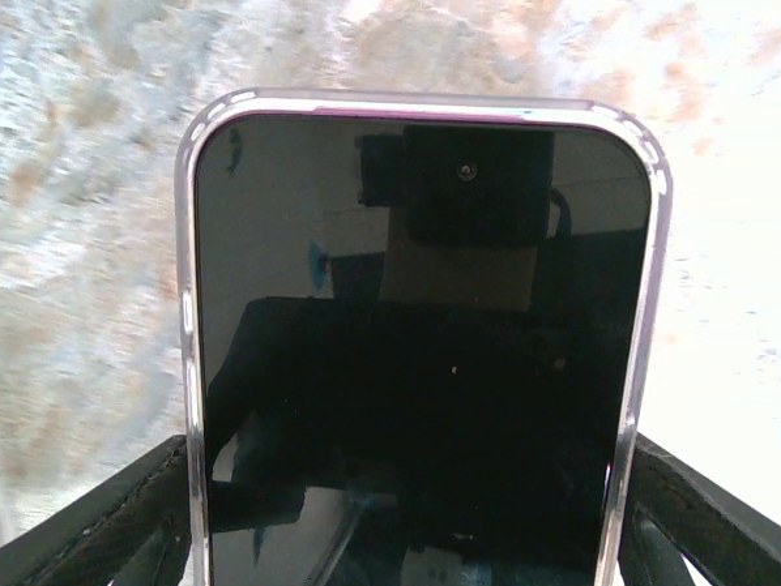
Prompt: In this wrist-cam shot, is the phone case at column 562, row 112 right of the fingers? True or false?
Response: True.

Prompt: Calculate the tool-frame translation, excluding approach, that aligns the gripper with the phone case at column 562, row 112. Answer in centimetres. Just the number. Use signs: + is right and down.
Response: 2.4, -6.1

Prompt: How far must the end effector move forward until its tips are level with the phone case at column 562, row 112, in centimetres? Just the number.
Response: 1.2

